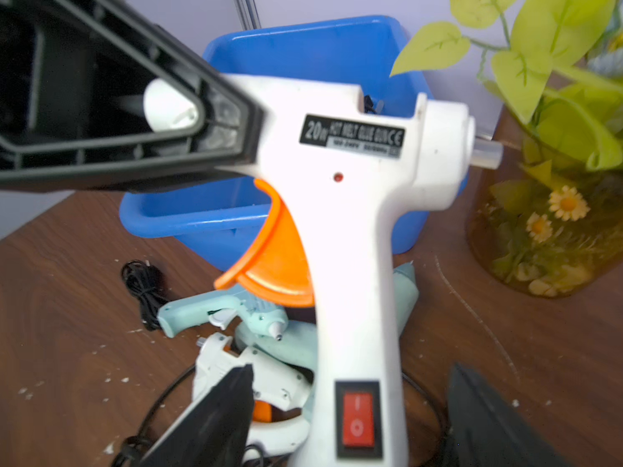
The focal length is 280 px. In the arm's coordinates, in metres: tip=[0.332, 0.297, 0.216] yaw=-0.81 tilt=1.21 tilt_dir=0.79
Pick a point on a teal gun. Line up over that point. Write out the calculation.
Teal gun: pixel (217, 306)
Going straight down, the gripper lands at: (367, 456)
Offset right in the picture ≈ -0.149 m
Offset up in the picture ≈ 0.112 m
Picture right, in the arm's axes = (cos(yaw), sin(yaw)) = (cos(-0.81), sin(-0.81)) = (0.689, -0.724)
Picture up, in the arm's axes = (-sin(yaw), cos(yaw)) = (0.724, 0.689)
Move = offset right × picture right + offset up × picture up = -0.149 × (0.689, -0.724) + 0.112 × (0.724, 0.689) = (-0.022, 0.185) m
New position = tip + move = (0.332, 0.297) + (-0.022, 0.185) = (0.310, 0.482) m
Length of the move = √((-0.022)² + 0.185²) = 0.186 m
Lined up to begin with (within 0.02 m)? 0.186 ≥ 0.02, so no
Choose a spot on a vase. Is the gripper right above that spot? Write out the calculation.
Vase: pixel (548, 228)
Going straight down, the gripper lands at: (367, 456)
Offset right in the picture ≈ 0.161 m
Offset up in the picture ≈ 0.131 m
Picture right, in the arm's axes = (cos(yaw), sin(yaw)) = (cos(-0.81), sin(-0.81)) = (0.689, -0.724)
Picture up, in the arm's axes = (-sin(yaw), cos(yaw)) = (0.724, 0.689)
Move = offset right × picture right + offset up × picture up = 0.161 × (0.689, -0.724) + 0.131 × (0.724, 0.689) = (0.206, -0.026) m
New position = tip + move = (0.332, 0.297) + (0.206, -0.026) = (0.538, 0.271) m
Length of the move = √(0.206² + (-0.026)²) = 0.208 m
Lined up (within 0.02 m)? 0.208 ≥ 0.02, so no
